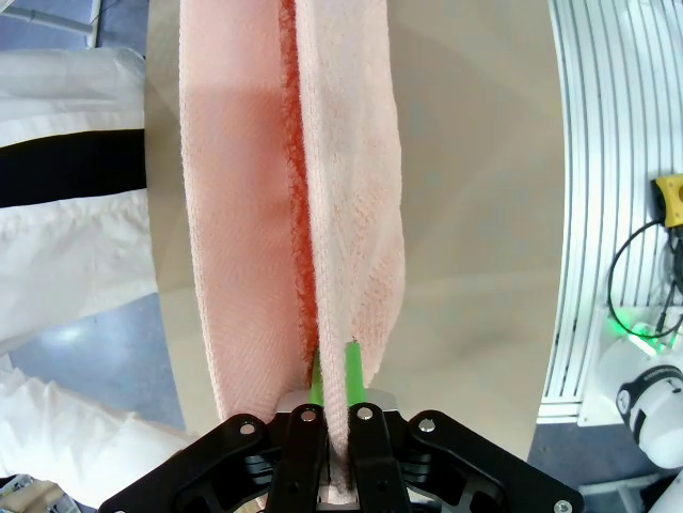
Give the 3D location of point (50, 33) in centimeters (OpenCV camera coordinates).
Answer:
(-160.7, -127.1, 142.4)

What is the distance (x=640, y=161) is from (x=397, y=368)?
522 mm

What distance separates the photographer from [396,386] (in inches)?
20.50

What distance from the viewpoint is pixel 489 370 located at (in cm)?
48.6

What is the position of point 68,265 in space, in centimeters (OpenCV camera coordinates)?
(-36.9, 0.4, 43.6)

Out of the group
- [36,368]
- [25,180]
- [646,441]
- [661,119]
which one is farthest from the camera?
[36,368]

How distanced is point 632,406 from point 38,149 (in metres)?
0.87

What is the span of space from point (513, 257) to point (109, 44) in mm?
1982

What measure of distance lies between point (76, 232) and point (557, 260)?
63.0cm

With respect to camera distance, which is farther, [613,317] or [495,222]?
[613,317]

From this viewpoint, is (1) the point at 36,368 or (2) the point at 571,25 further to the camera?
(1) the point at 36,368

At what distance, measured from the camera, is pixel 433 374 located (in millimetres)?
505

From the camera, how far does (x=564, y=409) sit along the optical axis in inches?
23.88

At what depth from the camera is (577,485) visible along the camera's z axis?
1.39 m

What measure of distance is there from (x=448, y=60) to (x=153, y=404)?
2080mm

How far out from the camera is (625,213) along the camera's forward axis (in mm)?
513

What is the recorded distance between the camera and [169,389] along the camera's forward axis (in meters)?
1.77

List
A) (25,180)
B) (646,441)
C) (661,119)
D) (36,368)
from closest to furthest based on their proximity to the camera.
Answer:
(25,180) < (646,441) < (661,119) < (36,368)

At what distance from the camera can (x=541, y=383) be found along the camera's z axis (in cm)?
47.1

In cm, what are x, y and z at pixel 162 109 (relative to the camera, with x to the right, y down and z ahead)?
(-26.8, -23.1, 51.1)

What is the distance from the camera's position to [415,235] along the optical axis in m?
0.47

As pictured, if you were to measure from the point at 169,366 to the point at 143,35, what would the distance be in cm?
158.2
